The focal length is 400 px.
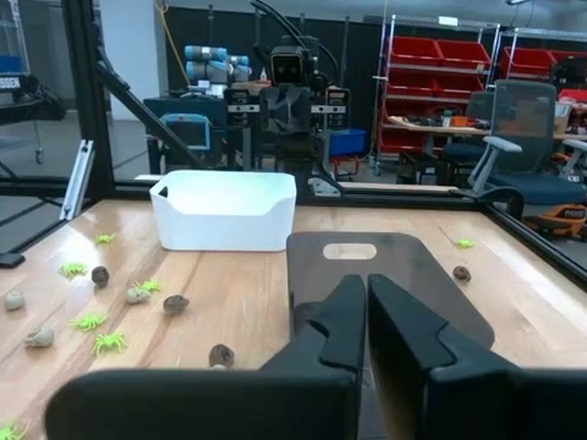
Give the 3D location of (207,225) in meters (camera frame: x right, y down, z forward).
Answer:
(-0.095, 0.006, 0.451)

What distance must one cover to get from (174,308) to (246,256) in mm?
118

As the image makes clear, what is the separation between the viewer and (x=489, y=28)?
3275 mm

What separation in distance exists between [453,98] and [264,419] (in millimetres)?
3606

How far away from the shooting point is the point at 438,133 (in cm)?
267.0

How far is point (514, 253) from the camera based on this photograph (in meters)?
0.485

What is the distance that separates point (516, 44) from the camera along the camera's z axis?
10.932ft

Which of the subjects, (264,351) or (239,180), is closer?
(264,351)

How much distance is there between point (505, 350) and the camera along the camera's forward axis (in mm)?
322

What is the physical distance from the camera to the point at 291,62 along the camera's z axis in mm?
532

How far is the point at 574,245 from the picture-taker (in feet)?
8.011

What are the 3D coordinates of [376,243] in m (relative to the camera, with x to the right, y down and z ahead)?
(0.090, 0.026, 0.427)

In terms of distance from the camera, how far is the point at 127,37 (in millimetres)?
3965

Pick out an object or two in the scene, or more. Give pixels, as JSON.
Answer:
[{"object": "white tray", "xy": [225, 208]}]

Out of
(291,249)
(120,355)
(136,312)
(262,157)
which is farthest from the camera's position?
(262,157)

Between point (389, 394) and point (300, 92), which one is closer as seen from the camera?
point (389, 394)

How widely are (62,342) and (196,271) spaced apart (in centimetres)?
13.4

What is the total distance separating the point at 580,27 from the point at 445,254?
414.7 centimetres
